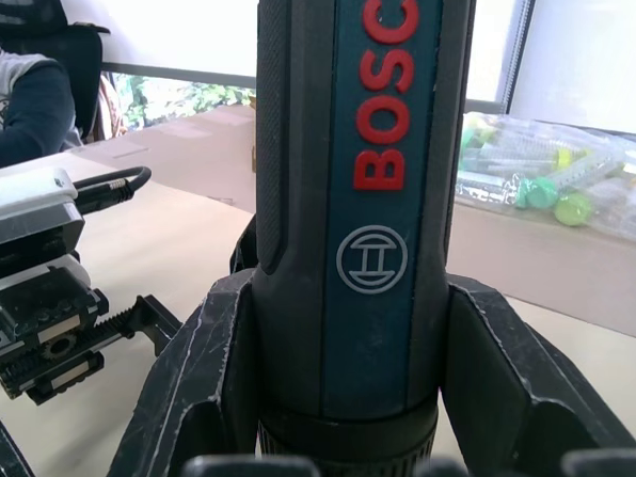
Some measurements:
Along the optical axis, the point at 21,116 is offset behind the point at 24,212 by 816 mm.
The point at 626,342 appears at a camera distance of 281 mm.
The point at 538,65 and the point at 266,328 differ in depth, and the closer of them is the point at 266,328.
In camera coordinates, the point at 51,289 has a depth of 196 mm.
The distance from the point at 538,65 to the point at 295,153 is 791 mm.
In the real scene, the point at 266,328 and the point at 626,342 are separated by 304 mm, point to point.
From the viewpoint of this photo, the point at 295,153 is 64 mm away.
